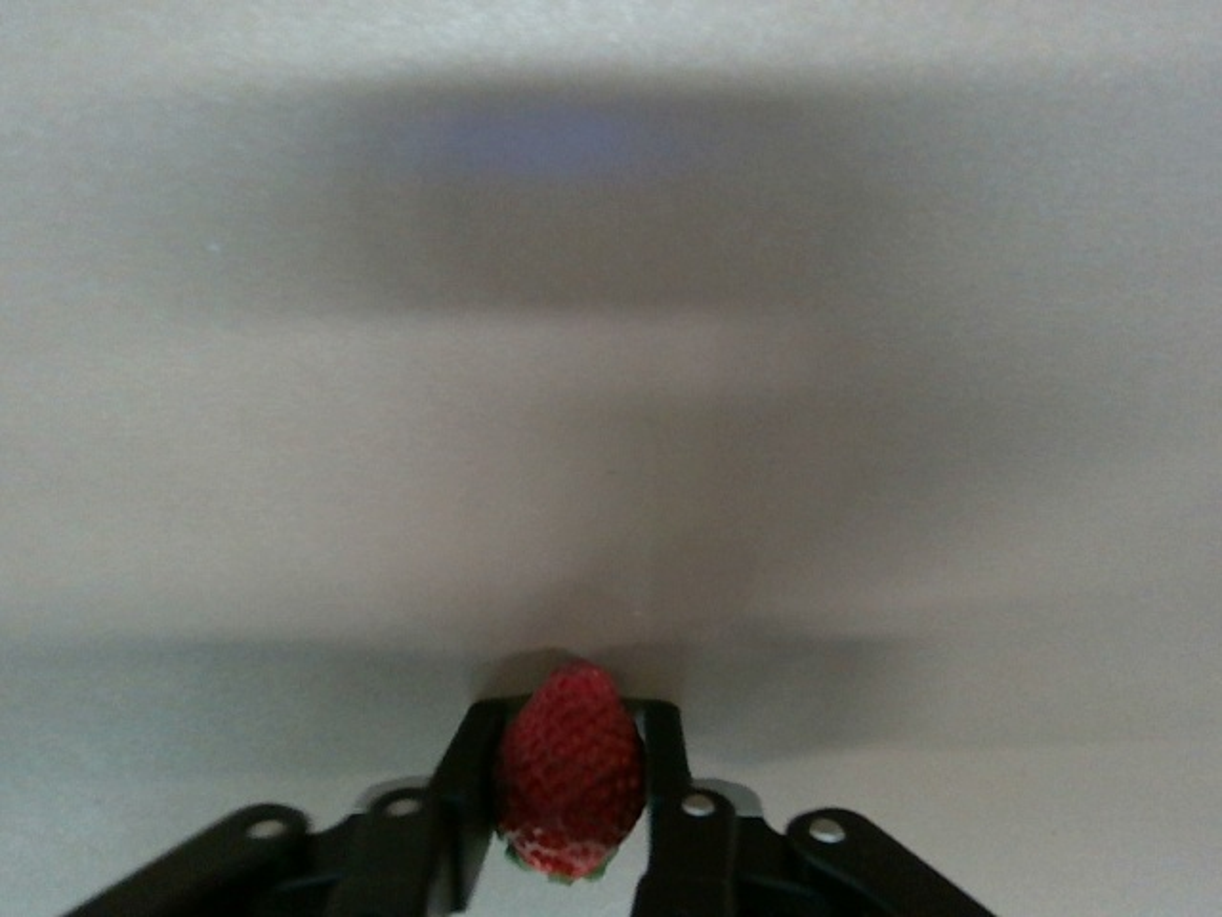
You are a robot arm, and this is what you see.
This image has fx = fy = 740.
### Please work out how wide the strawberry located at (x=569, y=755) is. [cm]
2.7 cm

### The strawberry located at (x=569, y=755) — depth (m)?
0.132 m

